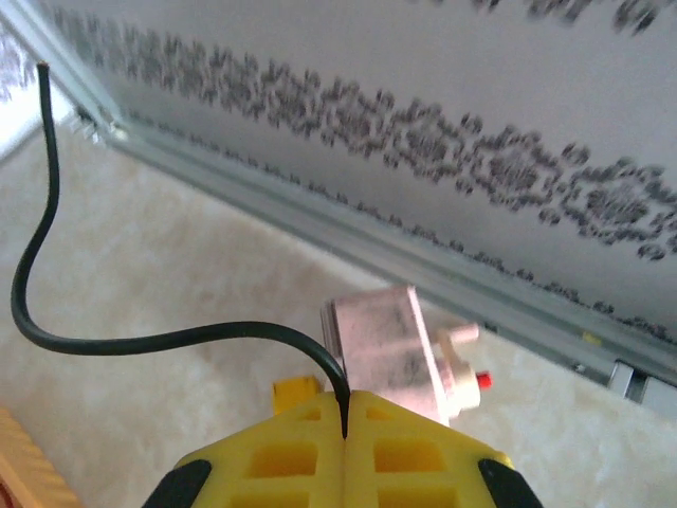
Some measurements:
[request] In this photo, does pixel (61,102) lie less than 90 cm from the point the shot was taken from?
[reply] yes
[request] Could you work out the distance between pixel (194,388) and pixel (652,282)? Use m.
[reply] Around 0.316 m, point to point.
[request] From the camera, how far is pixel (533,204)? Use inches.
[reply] I'd say 10.5 in.
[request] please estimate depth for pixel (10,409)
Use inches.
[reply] It's roughly 12.5 in from the lens.
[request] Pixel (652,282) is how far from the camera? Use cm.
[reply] The camera is 26.2 cm from pixel (652,282).
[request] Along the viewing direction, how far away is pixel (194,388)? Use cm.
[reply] Roughly 29.9 cm.
